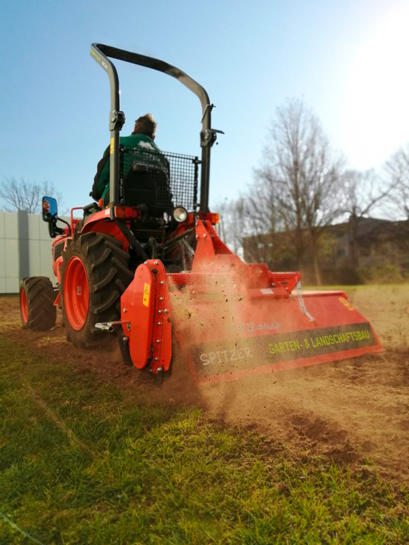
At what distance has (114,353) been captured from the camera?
160 inches

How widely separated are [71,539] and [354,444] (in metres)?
1.47

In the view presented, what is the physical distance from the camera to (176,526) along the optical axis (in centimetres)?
172

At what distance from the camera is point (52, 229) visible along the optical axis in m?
6.20

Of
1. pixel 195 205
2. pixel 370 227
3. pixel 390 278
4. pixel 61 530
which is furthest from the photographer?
pixel 370 227

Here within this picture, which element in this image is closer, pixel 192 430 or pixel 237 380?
pixel 192 430

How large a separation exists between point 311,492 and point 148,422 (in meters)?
1.14

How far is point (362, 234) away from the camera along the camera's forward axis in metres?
31.1

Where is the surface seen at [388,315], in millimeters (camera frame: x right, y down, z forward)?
(3255, 752, 7602)

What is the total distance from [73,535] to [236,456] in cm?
89

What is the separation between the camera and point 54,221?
6039mm

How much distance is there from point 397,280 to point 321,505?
20270 millimetres

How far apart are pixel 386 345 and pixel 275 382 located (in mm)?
2117

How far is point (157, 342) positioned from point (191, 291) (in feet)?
1.64

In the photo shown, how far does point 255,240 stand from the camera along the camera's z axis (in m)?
26.1

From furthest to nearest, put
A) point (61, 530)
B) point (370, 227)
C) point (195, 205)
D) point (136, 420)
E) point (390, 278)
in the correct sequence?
1. point (370, 227)
2. point (390, 278)
3. point (195, 205)
4. point (136, 420)
5. point (61, 530)

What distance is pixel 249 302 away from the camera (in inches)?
148

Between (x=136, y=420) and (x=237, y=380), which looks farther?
(x=237, y=380)

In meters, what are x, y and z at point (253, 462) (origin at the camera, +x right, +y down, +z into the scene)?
(0.25, 0.96, 2.18)

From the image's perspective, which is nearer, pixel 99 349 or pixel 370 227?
pixel 99 349

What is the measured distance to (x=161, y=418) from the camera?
2.73m

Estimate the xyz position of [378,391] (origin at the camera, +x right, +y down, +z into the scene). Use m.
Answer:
(1.28, 0.87, 3.16)

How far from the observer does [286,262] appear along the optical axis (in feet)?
88.9
